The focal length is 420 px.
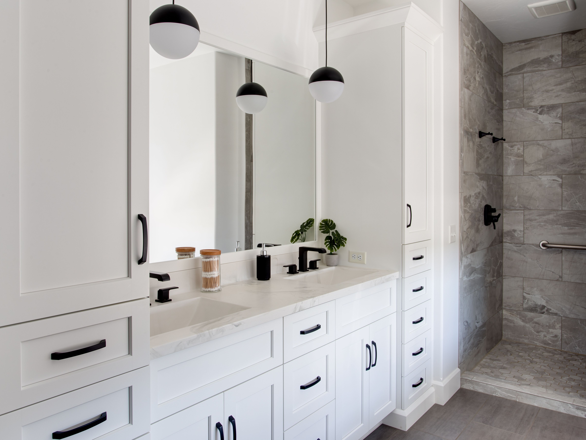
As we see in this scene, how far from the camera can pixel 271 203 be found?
247 cm

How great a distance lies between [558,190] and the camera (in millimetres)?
3737

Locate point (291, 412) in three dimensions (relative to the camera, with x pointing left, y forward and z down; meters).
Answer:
(0.00, 1.74, 0.79)

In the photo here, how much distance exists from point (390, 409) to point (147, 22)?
2.33 m

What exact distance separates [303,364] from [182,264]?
70cm

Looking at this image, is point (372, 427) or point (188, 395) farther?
point (372, 427)

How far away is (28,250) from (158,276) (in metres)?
0.75

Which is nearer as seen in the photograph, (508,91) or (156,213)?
(156,213)

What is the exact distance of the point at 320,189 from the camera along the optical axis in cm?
282

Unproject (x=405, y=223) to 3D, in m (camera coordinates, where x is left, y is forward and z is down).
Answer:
(-0.66, 2.51, 0.02)

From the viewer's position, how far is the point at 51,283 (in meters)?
1.00

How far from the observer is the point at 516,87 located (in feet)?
12.8

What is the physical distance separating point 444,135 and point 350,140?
27.0 inches

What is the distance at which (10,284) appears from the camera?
0.93 metres

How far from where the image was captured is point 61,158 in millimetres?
1010

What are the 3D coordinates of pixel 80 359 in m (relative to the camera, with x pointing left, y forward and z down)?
(0.53, 1.05, 0.35)

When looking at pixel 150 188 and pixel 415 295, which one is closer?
pixel 150 188

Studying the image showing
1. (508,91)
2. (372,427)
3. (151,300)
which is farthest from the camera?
(508,91)

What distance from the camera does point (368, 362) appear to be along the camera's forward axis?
226 centimetres

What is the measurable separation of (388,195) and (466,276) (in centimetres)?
116

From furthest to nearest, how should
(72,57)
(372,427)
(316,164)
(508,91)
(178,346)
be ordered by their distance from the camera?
(508,91)
(316,164)
(372,427)
(178,346)
(72,57)

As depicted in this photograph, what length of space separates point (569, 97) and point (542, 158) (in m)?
0.54

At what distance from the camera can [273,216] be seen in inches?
98.2
